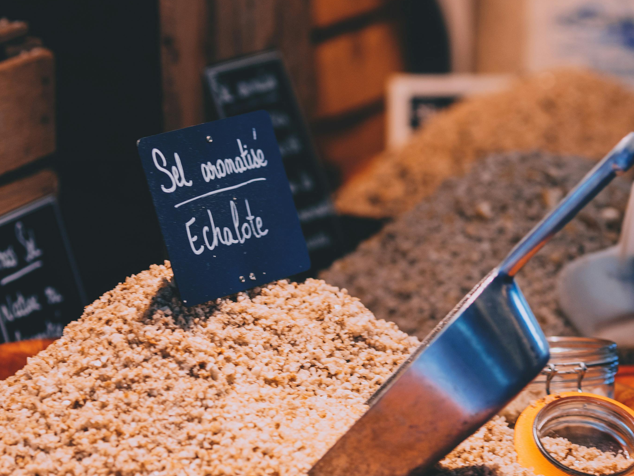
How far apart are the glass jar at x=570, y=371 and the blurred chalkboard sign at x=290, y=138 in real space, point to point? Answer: The distance is about 19.2 in.
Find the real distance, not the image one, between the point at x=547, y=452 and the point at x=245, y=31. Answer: approx 26.0 in
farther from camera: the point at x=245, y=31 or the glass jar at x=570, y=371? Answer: The point at x=245, y=31, it's more distant.
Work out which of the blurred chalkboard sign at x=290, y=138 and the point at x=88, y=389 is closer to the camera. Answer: It's the point at x=88, y=389.
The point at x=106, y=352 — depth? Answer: It's about 43.7 in away.
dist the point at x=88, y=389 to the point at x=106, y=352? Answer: Just about 1.2 in.
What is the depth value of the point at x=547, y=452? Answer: The depth is 43.6 in.
